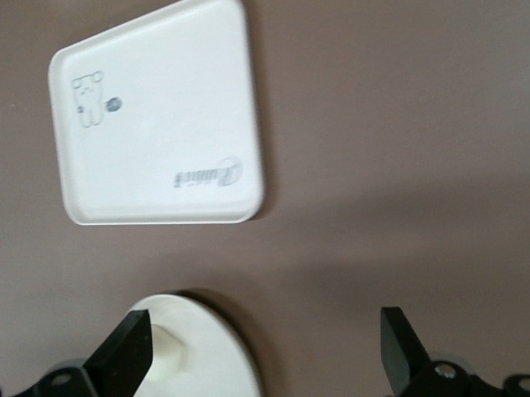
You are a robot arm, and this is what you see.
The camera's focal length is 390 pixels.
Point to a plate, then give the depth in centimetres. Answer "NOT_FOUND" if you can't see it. column 209, row 373, 40.8 centimeters
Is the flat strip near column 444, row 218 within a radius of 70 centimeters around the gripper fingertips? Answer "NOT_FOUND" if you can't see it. NOT_FOUND
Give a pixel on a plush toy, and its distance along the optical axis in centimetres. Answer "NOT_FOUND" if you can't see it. NOT_FOUND
